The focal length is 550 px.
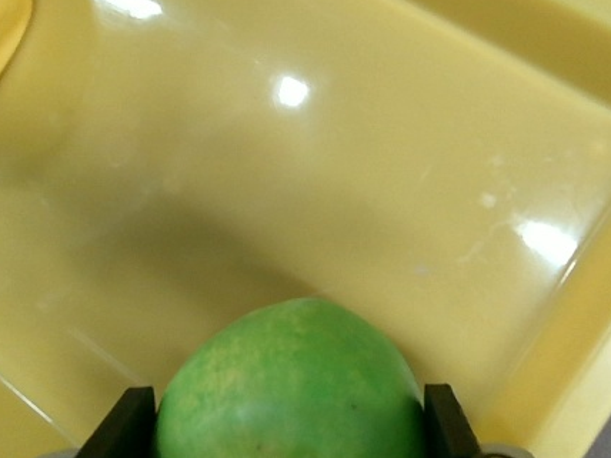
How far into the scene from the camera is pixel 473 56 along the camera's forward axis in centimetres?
19.0

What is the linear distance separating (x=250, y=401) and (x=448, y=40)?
141 millimetres

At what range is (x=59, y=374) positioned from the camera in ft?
0.739

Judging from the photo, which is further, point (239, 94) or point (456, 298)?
point (239, 94)

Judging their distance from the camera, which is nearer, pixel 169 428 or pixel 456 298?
pixel 169 428

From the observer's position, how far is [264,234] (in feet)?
0.675

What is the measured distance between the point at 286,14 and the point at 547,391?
15.8 centimetres

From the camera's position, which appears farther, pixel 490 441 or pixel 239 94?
pixel 239 94

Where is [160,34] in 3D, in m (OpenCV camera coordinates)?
(-0.058, -0.078, 0.220)

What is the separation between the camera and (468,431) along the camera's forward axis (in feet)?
0.414

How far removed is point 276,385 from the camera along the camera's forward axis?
12.2 centimetres

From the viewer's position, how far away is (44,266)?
229mm

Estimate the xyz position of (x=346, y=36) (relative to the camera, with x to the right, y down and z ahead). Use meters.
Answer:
(0.015, -0.072, 0.201)

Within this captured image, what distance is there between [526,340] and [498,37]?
4.05 inches

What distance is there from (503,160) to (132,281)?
14.6 cm

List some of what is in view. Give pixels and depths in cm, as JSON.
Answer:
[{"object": "apple", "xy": [286, 428], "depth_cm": 11.8}]

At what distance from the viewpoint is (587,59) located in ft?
0.556

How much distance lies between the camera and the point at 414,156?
0.635ft
